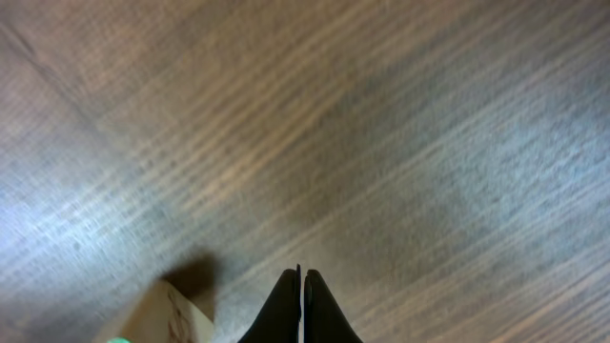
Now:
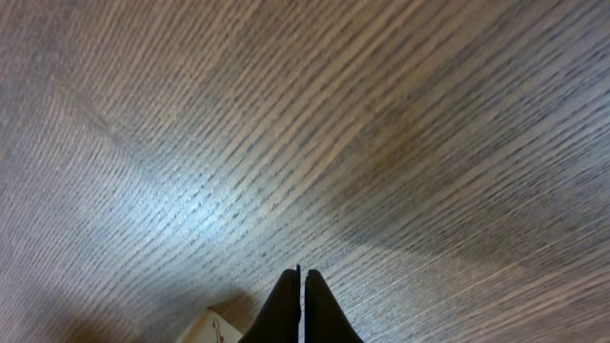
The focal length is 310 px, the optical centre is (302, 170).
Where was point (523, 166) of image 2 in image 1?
[471, 146]
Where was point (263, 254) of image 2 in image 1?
[221, 226]
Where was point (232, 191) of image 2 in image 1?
[193, 148]
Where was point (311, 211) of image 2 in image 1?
[280, 178]
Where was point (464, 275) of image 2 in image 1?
[416, 246]
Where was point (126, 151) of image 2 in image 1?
[56, 87]
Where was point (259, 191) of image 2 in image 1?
[227, 151]
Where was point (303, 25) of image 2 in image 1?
out of view
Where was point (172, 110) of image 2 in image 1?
[134, 44]
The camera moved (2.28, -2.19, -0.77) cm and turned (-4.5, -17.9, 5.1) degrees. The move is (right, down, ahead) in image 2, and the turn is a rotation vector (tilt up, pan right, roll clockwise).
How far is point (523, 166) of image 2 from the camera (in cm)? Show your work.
Match in image 1: (471, 146)
Lens distortion: small
Without the rotation = (471, 146) rotated by (4.5, 17.9, -5.1) degrees = (627, 86)
Shift in x = 627 - 523 = 104 px
Pixels from centre = 627 - 302 = 325 px
Depth = (focal length * move right - pixels from centre * move ahead) / shift = (310 * 2.28 - 325 * (-0.77)) / 104 = (706.8 - (-250.25)) / 104 = 957.05 / 104 = 9.2 cm
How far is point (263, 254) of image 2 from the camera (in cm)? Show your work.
Match in image 1: (221, 226)
Lens distortion: small
Without the rotation = (221, 226) rotated by (4.5, 17.9, -5.1) degrees = (324, 202)
Shift in x = 324 - 263 = 61 px
Pixels from centre = 324 - 302 = 22 px
Depth = (focal length * move right - pixels from centre * move ahead) / shift = (310 * 2.28 - 22 * (-0.77)) / 61 = (706.8 - (-16.94)) / 61 = 723.74 / 61 = 11.9 cm
